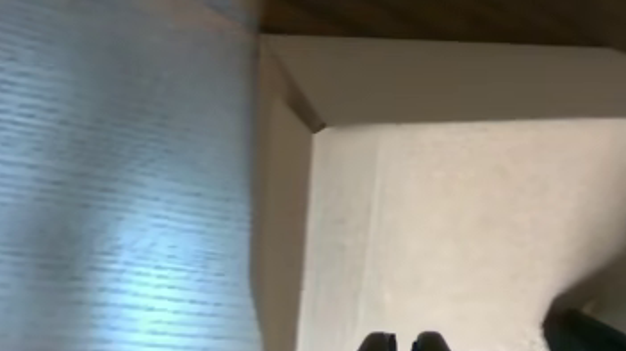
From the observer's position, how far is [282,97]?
198 millimetres

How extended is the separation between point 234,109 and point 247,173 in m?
0.033

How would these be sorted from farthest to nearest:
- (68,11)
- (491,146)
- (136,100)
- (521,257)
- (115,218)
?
(115,218)
(136,100)
(68,11)
(521,257)
(491,146)

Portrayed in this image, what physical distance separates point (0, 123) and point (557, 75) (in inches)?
8.75

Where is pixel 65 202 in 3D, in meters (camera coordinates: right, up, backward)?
(-0.103, -0.011, -0.263)

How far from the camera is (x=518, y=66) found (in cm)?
23.9

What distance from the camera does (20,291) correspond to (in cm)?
27.8

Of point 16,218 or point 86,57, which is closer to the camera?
point 86,57

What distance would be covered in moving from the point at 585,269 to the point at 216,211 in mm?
167

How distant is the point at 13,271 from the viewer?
0.273 metres

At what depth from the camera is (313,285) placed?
0.184 meters

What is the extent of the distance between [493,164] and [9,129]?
186mm

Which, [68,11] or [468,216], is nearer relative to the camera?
[468,216]

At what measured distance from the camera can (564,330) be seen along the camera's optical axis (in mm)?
221

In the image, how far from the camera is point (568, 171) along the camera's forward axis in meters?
0.192

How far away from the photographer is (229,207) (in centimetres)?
28.4

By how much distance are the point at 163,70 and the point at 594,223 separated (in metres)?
0.182

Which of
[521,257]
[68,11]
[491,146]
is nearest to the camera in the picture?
[491,146]

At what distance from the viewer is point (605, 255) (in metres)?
0.217

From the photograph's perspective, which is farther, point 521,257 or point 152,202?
point 152,202

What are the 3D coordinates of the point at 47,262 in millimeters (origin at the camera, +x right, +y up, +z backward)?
(-115, -38, -275)

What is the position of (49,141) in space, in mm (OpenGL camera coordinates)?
(-104, 14, -249)

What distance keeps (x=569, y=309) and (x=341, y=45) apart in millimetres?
144
